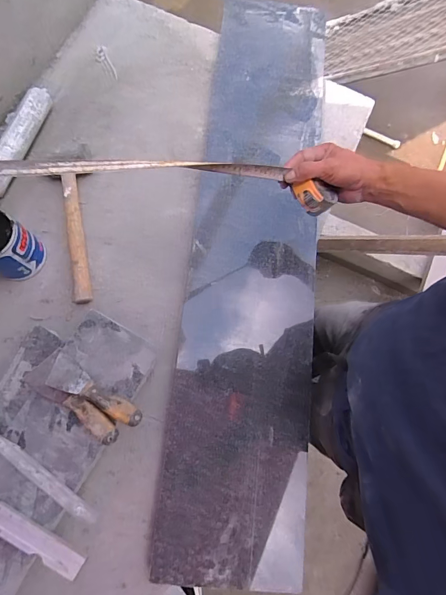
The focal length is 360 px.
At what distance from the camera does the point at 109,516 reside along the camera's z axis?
646 mm

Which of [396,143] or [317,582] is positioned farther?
[396,143]

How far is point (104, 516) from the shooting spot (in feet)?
2.114

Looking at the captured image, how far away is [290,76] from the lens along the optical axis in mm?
861

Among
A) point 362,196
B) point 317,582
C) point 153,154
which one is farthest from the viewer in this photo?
point 317,582

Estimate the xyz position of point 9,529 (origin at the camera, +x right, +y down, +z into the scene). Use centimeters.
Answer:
(-32.2, 35.0, 56.0)

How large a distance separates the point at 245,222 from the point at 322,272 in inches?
36.80

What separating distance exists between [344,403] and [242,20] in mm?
937

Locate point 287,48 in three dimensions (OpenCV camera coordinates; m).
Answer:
(0.162, -0.624, 0.884)

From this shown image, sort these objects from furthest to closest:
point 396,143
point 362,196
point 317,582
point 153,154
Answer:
point 396,143 > point 317,582 > point 153,154 > point 362,196

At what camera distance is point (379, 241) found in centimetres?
118.7

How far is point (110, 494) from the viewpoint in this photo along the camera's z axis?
653mm

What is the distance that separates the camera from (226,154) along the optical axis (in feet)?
2.629

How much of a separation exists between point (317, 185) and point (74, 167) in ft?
1.170

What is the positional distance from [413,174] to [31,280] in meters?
0.717

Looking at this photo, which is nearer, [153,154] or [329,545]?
[153,154]

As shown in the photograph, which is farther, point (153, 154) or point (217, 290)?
point (153, 154)

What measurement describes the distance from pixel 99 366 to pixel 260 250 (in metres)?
0.383

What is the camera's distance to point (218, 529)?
63.3cm

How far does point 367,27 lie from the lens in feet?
5.116

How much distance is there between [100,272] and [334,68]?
1.486 metres

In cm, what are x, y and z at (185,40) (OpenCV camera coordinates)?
(-9.4, -64.7, 89.8)

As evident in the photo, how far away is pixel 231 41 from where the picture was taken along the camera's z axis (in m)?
0.873
